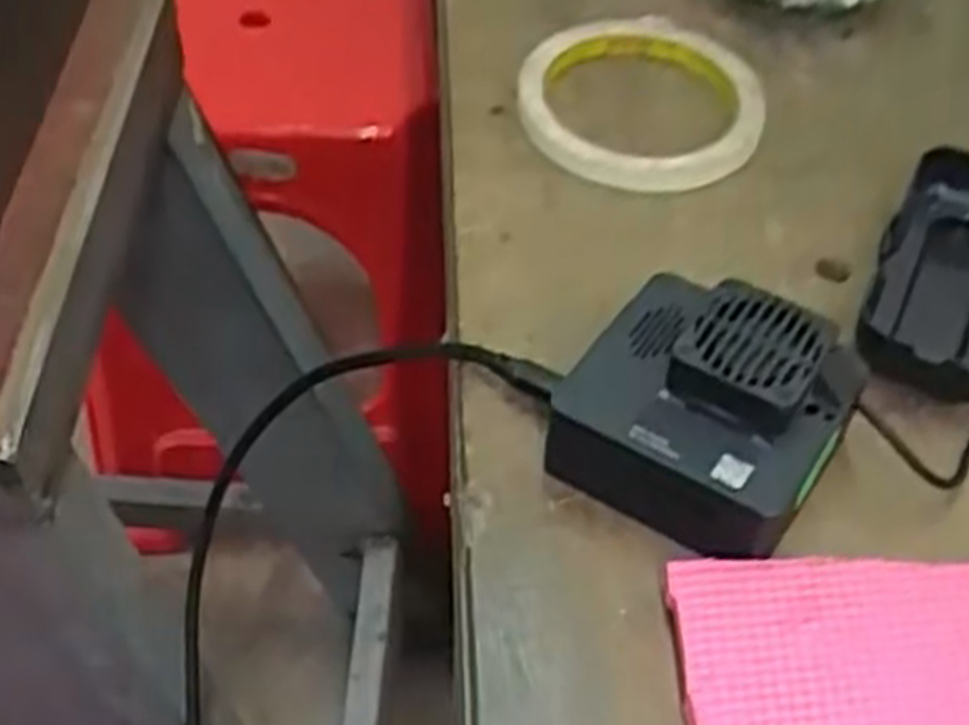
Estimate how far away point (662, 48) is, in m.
0.476
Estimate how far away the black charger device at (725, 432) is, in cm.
37.0
